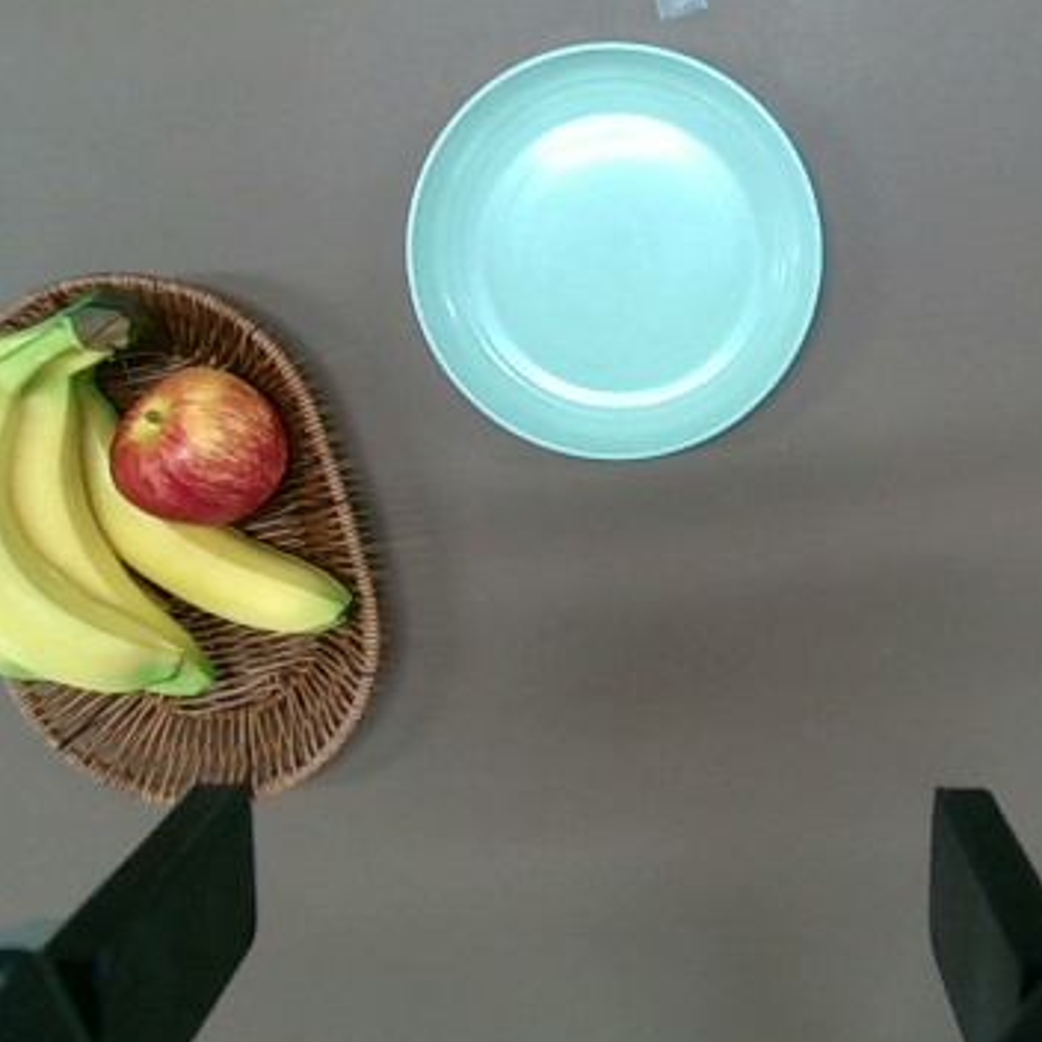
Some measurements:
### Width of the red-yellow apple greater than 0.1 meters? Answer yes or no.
No

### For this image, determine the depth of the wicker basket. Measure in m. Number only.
0.597

